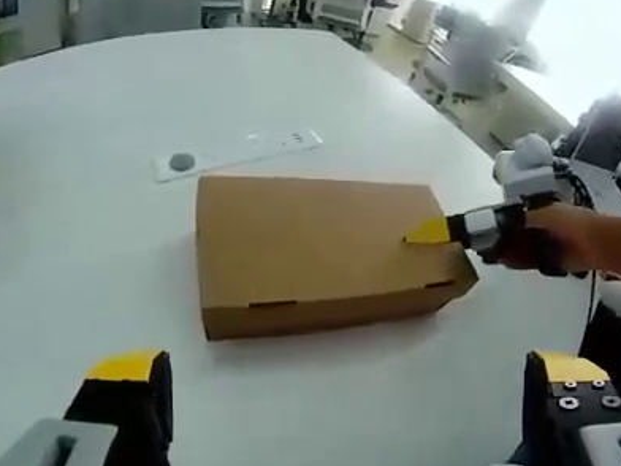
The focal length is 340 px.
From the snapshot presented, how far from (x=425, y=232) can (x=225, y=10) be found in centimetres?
230.6

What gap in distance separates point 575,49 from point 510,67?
2.109 m

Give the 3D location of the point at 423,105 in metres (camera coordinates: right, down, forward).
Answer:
(0.305, -0.347, 0.829)

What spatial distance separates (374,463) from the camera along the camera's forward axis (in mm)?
279

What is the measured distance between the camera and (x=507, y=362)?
1.274 feet

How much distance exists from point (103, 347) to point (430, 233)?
1.232 feet

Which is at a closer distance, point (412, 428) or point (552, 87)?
point (412, 428)

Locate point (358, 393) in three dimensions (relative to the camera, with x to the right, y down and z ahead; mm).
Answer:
(48, 173, 328)

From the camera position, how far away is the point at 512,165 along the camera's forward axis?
317 millimetres

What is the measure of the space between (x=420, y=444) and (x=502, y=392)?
149 mm

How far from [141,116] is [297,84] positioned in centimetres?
35.8

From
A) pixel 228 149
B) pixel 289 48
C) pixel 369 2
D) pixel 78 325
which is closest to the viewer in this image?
pixel 78 325

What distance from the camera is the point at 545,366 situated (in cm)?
8.2

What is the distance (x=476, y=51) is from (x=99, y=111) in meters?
2.461

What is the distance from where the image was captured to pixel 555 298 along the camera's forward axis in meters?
0.492

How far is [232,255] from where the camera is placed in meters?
0.293

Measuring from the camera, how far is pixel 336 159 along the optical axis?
0.572 meters

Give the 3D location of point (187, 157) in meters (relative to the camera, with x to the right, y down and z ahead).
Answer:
(-0.190, -0.112, 0.482)

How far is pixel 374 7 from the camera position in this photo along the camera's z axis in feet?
8.995

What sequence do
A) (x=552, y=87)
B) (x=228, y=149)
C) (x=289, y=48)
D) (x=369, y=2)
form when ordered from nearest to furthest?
1. (x=228, y=149)
2. (x=289, y=48)
3. (x=552, y=87)
4. (x=369, y=2)

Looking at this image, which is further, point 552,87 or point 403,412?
point 552,87

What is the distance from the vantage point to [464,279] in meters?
0.340

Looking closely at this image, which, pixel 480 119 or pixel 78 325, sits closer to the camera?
pixel 78 325
